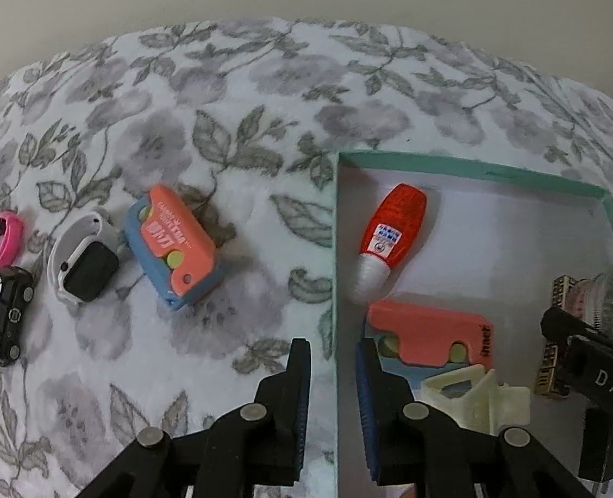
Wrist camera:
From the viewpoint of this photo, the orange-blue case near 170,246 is 17 centimeters away.
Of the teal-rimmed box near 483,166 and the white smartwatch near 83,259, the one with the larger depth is the teal-rimmed box.
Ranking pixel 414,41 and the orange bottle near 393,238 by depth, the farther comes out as pixel 414,41.
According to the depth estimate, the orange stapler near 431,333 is 15 centimeters from the camera.
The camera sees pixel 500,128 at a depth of 24 centimeters.
